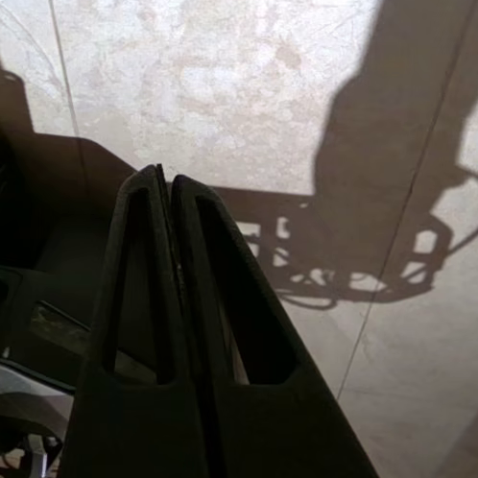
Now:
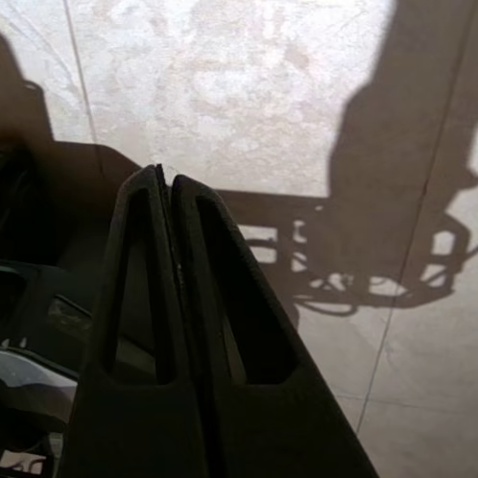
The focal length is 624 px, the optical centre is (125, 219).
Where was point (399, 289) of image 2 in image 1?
[379, 285]
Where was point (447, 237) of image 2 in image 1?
[430, 236]
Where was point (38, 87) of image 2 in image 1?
[19, 79]
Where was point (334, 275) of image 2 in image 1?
[315, 271]
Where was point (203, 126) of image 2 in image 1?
[189, 122]
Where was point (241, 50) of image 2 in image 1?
[232, 47]
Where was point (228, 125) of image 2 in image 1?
[215, 122]
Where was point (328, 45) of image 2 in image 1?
[321, 45]
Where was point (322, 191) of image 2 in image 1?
[308, 189]
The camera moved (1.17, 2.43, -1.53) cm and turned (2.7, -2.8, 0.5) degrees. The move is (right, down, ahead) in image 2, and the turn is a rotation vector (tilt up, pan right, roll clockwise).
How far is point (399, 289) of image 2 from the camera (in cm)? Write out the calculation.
Match in image 1: (379, 285)
Lens distortion: small
Corrected for the turn = (379, 285) rotated by (-2.7, 2.8, -0.5) degrees = (418, 314)
Parallax in y = 314 − 289 = 25 px
Pixels from centre = 314 − 219 = 95 px
Depth = (focal length × move down − pixels from centre × move ahead) / parallax = (624 × 2.43 − 95 × (-1.53)) / 25 = (1516.32 − (-145.35)) / 25 = 1661.67 / 25 = 66.5 cm
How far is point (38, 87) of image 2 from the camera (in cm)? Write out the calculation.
Match in image 1: (19, 79)
Lens distortion: small
Corrected for the turn = (19, 79) rotated by (-2.7, 2.8, -0.5) degrees = (50, 111)
Parallax in y = 111 − 87 = 24 px
Pixels from centre = 111 − 219 = -108 px
Depth = (focal length × move down − pixels from centre × move ahead) / parallax = (624 × 2.43 − (-108) × (-1.53)) / 24 = (1516.32 − 165.24) / 24 = 1351.08 / 24 = 56.3 cm
